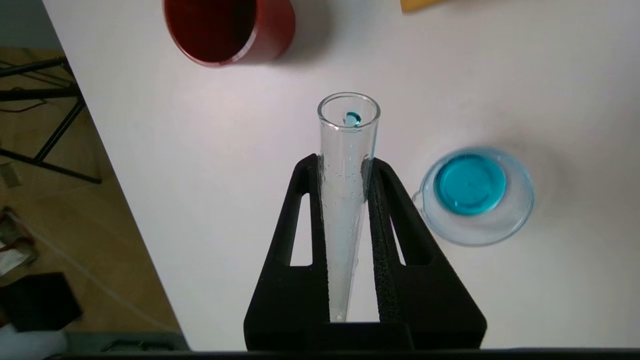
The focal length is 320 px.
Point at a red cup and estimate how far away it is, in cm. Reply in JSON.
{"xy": [227, 31], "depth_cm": 30.9}
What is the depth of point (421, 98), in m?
0.298
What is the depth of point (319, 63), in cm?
31.5
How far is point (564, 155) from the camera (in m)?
0.279
